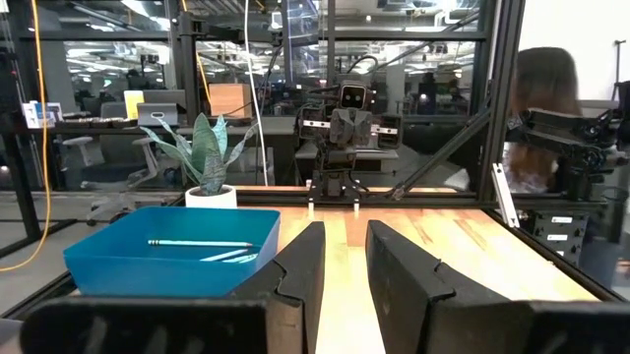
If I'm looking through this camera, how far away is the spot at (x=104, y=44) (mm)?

roughly 2957 millimeters

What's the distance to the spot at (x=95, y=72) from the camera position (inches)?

roughly 117.9 inches

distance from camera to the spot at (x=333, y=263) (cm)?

roughly 51.2 centimeters

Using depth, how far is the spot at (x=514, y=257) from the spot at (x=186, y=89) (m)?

roughly 1.114 meters

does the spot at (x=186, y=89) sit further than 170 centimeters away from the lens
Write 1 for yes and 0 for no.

0

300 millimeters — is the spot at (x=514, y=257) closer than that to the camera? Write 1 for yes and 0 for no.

0

